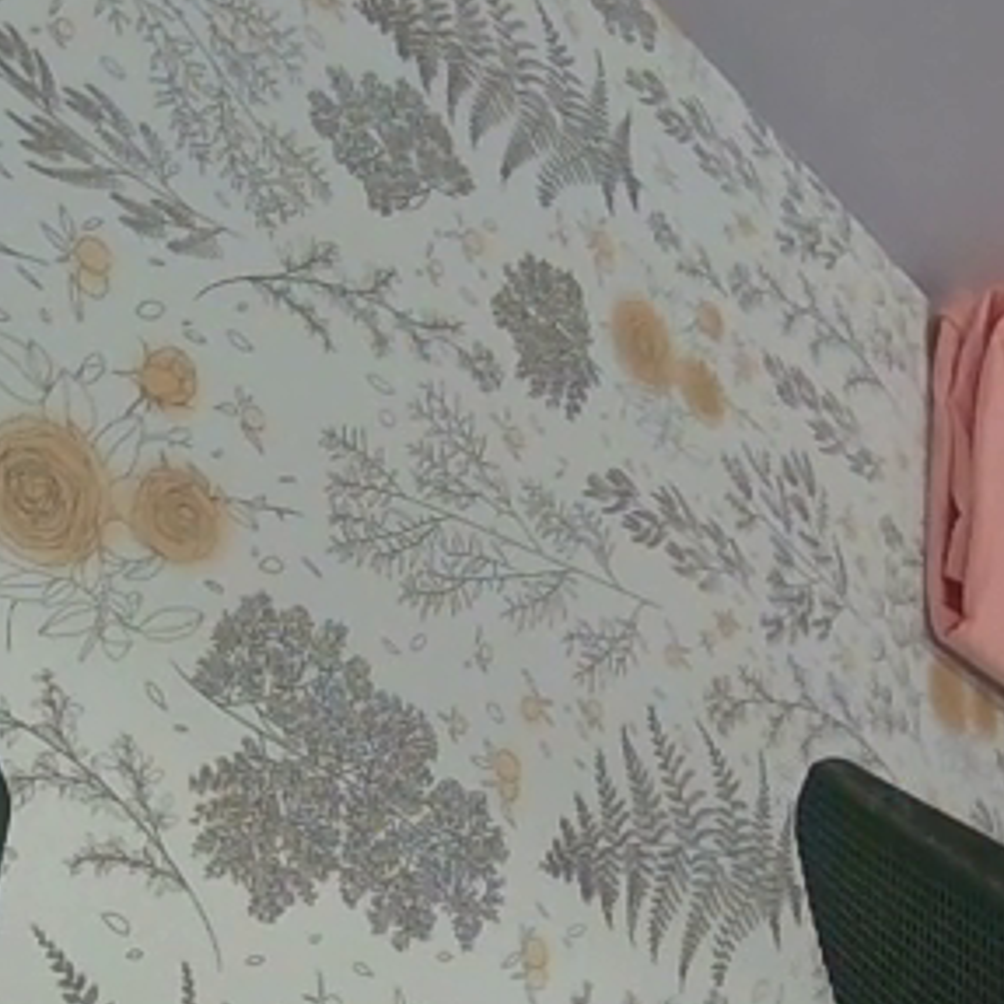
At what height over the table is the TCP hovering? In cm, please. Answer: Around 19.0 cm.
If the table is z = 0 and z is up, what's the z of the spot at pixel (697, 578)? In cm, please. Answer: Around 0.0 cm.
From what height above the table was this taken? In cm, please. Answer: Around 30.0 cm.
